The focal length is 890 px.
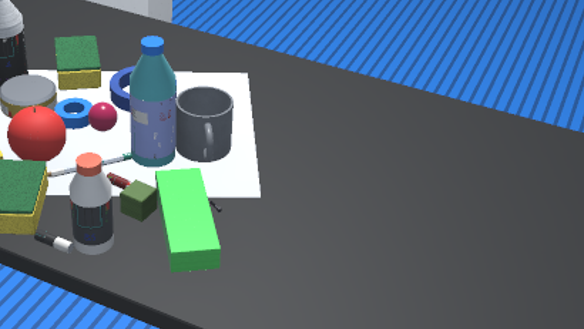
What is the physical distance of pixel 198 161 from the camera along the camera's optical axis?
1.239m

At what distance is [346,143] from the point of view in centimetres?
131.0

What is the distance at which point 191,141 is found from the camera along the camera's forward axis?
122.2 cm

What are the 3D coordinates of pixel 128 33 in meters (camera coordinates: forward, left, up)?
(1.525, 0.282, 0.227)

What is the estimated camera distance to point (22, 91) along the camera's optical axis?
50.53 inches

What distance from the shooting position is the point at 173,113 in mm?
1190

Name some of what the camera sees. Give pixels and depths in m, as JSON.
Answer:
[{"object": "sponge", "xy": [13, 197], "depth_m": 1.080}, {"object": "can", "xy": [27, 94], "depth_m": 1.279}, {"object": "bottle", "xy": [153, 106], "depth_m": 1.161}]

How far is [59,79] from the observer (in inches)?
52.95

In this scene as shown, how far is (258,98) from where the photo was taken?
4.552ft

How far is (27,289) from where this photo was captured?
2.102 meters

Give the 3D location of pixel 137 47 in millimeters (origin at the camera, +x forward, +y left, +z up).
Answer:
(1487, 260, 198)

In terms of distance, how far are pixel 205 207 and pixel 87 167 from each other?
0.173 meters

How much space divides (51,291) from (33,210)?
1100 mm

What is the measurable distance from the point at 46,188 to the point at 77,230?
0.421 feet
